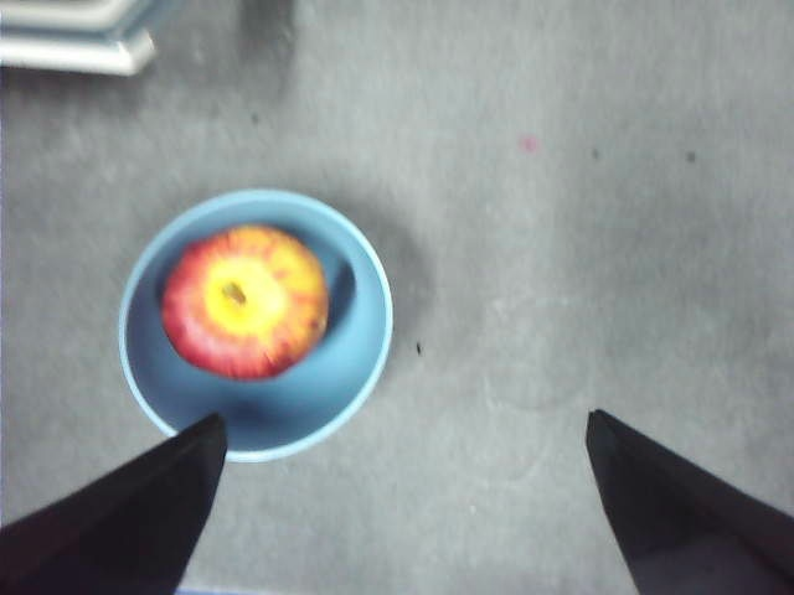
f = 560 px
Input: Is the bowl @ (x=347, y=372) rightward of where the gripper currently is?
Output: Nope
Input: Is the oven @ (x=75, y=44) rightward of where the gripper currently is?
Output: Nope
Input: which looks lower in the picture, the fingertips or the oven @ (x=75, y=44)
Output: The fingertips
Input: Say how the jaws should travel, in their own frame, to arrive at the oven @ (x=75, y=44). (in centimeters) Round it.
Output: left by 14, up by 9, forward by 15
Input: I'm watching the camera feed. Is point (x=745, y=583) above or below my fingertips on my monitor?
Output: Below
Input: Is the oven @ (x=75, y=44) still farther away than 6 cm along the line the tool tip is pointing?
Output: Yep
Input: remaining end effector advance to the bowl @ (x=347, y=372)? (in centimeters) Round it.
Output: 13
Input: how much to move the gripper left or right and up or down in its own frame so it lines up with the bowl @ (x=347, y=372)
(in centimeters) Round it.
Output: left by 3, down by 6
